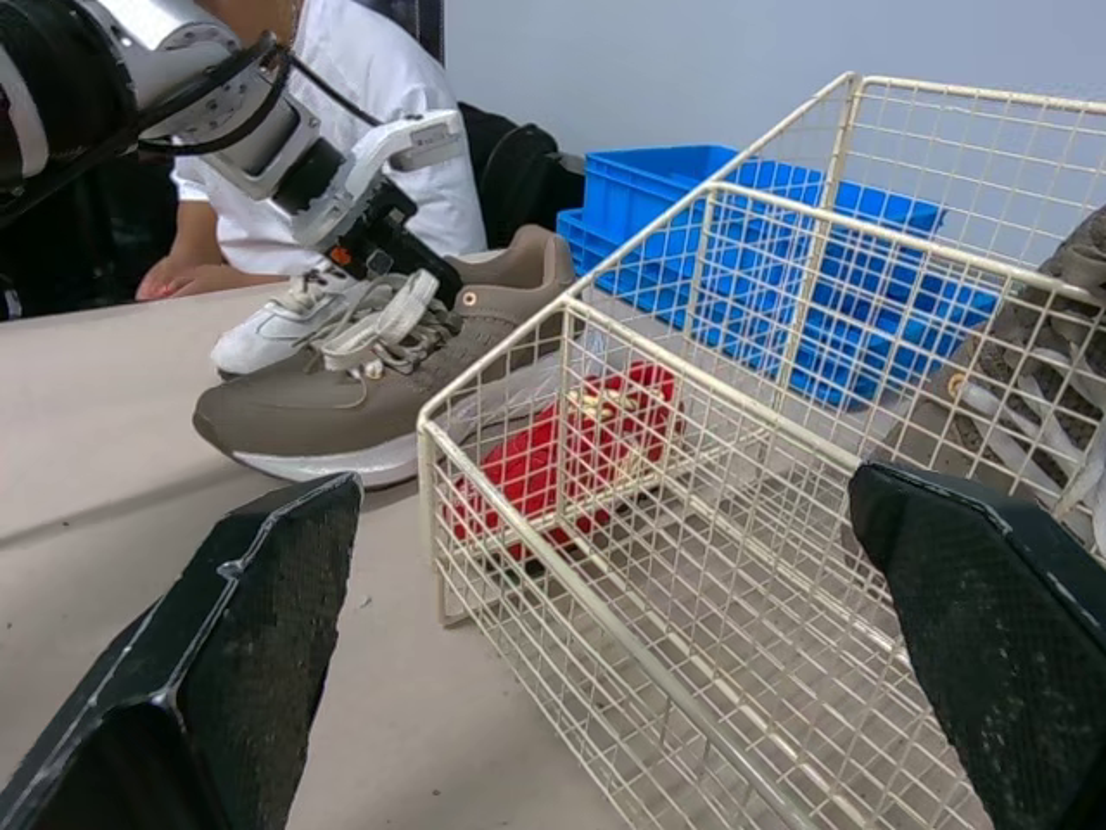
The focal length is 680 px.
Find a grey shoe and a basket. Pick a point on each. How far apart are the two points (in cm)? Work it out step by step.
Grey shoe: at (336, 407), depth ≈ 33.9 cm
Basket: at (666, 574), depth ≈ 33.1 cm
Gap in the image plane ≈ 18.3 cm
Depth gap = 33.9 - 33.1 = 0.8 cm
Distance = √(gap in the image plane² + depth gap²) = √(18.3² + 0.8²) = 18.3 cm
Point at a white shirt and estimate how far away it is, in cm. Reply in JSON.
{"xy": [351, 44], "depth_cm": 82.8}
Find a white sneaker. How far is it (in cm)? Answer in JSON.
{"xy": [317, 298], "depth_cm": 41.4}
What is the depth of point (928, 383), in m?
0.23
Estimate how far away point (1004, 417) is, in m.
0.21
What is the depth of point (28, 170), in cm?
25.2
